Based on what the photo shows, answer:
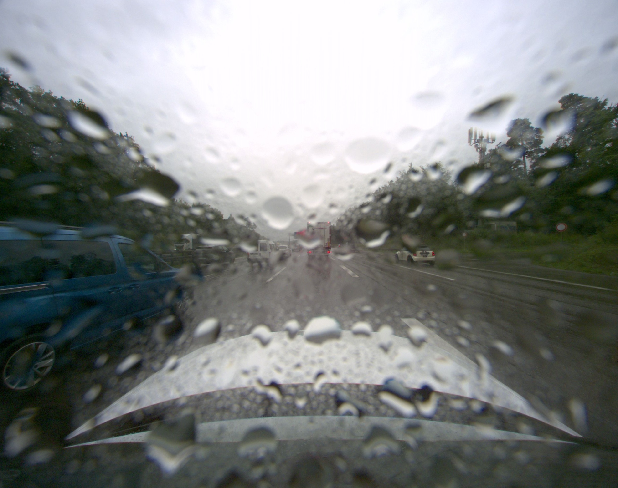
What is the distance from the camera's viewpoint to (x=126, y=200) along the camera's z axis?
5142 centimetres

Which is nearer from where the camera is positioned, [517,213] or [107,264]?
[107,264]

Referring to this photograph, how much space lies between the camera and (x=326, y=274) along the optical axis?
83.2ft

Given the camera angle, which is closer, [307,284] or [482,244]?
[307,284]

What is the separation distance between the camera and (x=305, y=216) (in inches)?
994

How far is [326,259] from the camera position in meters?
25.4

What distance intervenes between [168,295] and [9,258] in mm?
2424

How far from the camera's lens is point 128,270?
3.88m

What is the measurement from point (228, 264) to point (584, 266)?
21943mm

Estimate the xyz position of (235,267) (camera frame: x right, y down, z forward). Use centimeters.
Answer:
(-544, 174, 1621)

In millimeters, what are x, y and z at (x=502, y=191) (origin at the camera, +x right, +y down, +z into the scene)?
(32301, -8660, 39554)

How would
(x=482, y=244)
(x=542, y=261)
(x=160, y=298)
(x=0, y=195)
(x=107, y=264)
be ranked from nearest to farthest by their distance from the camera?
(x=107, y=264) → (x=160, y=298) → (x=542, y=261) → (x=482, y=244) → (x=0, y=195)

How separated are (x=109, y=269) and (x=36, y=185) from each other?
163 ft

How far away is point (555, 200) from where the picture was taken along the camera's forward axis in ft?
121

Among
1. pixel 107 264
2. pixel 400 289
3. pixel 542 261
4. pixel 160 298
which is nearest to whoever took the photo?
pixel 107 264

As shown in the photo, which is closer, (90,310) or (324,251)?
(90,310)

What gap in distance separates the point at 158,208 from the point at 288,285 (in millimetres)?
72755

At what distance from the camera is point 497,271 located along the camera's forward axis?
12.1 metres

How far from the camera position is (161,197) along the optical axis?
69.3 metres

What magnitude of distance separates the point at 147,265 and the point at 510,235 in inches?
1524

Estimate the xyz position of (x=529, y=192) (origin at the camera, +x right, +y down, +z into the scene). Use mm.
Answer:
(37179, -8435, 39712)

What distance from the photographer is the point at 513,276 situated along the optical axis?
10.3 m

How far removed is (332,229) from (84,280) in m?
23.0
